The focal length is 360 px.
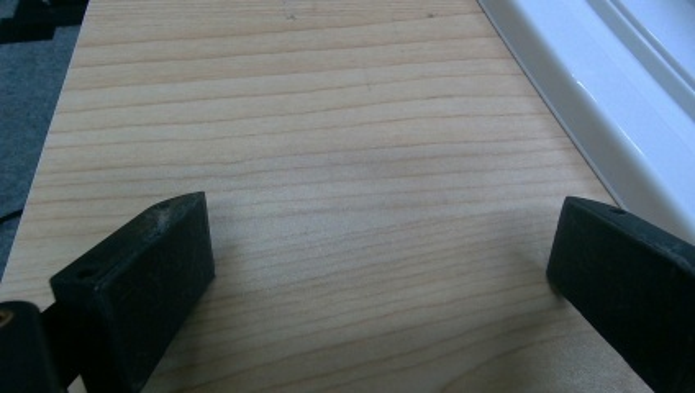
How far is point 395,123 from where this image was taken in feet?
0.382

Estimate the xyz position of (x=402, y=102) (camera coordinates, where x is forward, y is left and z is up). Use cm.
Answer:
(12.0, -1.9, 3.2)

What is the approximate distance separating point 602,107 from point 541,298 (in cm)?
6.2

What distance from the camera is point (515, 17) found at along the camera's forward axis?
0.127 m

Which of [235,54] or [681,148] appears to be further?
[235,54]

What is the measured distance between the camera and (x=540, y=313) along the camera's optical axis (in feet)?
0.301

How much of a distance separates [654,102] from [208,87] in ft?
0.487

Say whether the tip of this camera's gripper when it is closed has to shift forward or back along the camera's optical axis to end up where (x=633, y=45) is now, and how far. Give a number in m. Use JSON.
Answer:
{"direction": "forward", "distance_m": 0.018}

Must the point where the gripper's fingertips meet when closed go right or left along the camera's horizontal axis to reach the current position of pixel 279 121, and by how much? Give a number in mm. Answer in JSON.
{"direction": "left", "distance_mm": 32}

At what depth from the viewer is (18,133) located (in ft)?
2.745

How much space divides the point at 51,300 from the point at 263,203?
59 mm

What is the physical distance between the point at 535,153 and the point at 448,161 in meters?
0.028

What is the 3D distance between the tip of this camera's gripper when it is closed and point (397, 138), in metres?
0.026

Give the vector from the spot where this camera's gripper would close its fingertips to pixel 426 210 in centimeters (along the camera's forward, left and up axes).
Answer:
(-0.9, -1.3, 0.2)

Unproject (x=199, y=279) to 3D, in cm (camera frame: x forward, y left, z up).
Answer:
(7.9, 3.3, -1.9)

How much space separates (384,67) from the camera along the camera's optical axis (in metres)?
0.127

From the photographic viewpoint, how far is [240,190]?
0.347ft

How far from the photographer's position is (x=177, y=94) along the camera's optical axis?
12.1 cm

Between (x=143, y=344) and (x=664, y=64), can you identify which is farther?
(x=664, y=64)

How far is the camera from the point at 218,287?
9.4 centimetres

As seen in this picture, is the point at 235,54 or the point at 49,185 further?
the point at 235,54

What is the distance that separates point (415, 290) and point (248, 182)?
0.189 feet

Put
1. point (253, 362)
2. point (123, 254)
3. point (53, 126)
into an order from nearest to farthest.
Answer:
point (123, 254)
point (253, 362)
point (53, 126)

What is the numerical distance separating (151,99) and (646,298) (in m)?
0.141

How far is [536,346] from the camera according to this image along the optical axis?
8.8 centimetres

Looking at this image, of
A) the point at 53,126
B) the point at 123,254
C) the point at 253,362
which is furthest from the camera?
the point at 53,126

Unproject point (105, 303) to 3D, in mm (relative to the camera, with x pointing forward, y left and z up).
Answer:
(55, 37, -17)
